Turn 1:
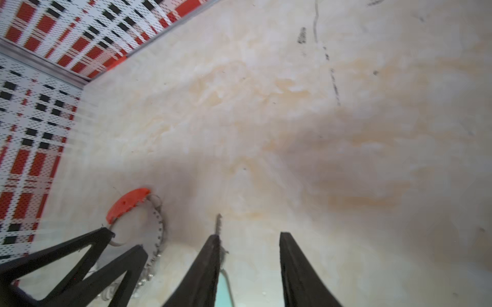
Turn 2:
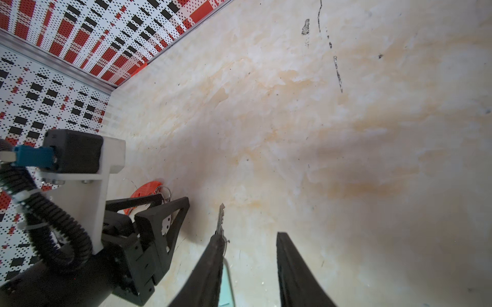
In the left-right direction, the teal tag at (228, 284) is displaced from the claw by 1.9 cm to the left.
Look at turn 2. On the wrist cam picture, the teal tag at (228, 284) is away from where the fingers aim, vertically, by 10.4 cm down.
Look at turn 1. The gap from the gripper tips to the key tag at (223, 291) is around 12.1 cm.
